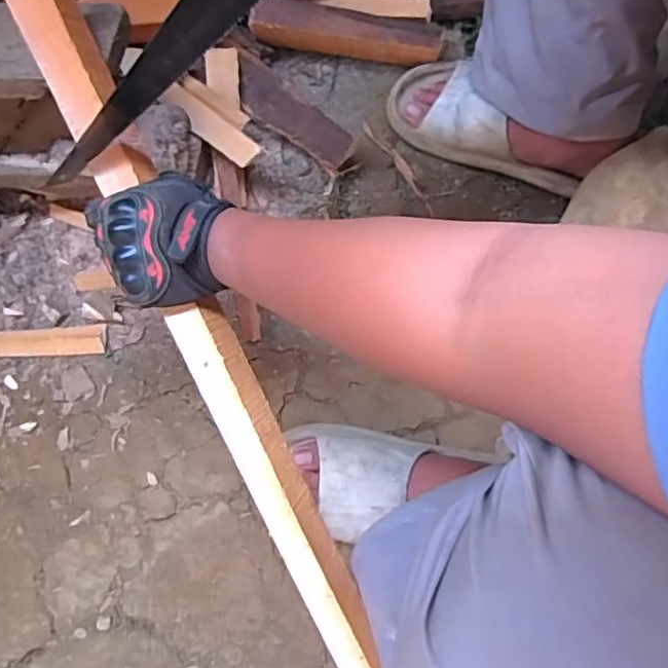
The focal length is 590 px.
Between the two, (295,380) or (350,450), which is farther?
(295,380)

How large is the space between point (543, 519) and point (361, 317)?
12.1cm

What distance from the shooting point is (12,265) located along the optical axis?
73.1cm

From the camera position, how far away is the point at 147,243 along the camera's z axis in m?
0.46

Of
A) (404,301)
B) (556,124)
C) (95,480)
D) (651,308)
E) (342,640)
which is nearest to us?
(651,308)

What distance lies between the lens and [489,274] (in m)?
0.26

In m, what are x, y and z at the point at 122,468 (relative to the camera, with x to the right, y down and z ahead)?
(-0.249, 0.155, 0.711)

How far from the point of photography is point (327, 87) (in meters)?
0.76

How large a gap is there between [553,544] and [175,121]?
618 millimetres

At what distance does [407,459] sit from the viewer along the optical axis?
25.16 inches

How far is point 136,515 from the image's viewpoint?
0.71m

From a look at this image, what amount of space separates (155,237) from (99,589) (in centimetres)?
45.8

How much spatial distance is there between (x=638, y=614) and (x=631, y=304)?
9.3 cm

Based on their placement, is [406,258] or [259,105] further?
[259,105]

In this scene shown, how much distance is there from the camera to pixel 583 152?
0.65 meters

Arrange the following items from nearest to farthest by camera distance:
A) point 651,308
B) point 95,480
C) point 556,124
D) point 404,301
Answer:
point 651,308, point 404,301, point 556,124, point 95,480

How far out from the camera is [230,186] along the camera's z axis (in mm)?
700

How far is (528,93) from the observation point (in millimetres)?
606

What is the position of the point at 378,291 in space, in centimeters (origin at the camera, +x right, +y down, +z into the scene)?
(2.2, -2.2, 29.3)

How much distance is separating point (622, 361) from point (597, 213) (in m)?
0.47

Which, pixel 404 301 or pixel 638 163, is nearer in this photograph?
pixel 404 301

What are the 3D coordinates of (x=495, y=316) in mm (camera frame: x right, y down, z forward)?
(66, -8, 246)

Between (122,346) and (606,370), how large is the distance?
2.051 feet
